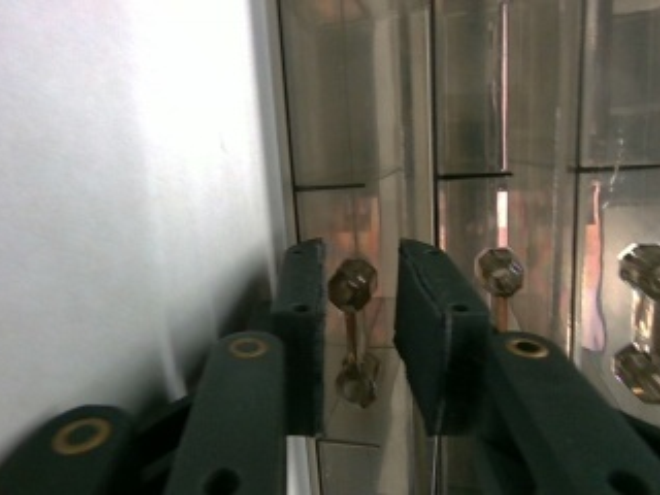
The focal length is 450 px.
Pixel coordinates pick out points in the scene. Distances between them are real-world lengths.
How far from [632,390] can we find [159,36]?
0.362 feet

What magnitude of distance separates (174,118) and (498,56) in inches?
2.56

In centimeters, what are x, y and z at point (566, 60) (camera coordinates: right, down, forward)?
(4.6, -3.7, 8.8)

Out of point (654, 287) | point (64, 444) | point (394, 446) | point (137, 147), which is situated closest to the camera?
point (64, 444)

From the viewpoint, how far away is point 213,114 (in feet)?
0.271

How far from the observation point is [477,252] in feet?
0.324

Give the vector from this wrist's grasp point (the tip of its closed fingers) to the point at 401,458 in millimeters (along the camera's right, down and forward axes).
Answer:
(12, 49, 6)

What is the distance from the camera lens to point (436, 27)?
9.2 centimetres

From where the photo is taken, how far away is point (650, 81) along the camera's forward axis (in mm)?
86

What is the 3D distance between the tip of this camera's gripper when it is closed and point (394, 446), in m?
0.047

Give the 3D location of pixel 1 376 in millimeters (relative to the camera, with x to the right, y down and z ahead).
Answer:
(-32, 13, 43)

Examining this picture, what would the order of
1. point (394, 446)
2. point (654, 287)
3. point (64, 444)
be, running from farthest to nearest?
1. point (394, 446)
2. point (654, 287)
3. point (64, 444)

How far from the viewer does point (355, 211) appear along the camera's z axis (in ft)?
0.339

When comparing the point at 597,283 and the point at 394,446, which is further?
the point at 394,446

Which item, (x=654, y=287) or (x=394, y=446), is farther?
(x=394, y=446)

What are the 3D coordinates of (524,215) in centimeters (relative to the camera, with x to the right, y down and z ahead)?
(4.1, -0.7, 9.6)

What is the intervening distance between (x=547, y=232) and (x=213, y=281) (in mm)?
69

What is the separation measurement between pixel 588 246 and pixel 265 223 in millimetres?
67

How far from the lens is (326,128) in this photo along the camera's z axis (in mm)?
100

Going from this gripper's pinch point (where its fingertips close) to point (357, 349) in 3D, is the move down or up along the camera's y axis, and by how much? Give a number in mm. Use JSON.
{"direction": "down", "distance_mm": 18}

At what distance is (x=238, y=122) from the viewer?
91mm

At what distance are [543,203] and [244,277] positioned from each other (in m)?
0.064

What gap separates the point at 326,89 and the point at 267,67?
0.014 meters

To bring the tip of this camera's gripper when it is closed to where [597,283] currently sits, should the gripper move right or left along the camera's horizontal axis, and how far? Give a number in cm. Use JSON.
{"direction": "right", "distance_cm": 4.9}

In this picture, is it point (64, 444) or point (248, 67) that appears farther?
point (248, 67)

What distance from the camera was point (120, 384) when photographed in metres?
0.058

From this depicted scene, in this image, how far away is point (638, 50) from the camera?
0.085 meters
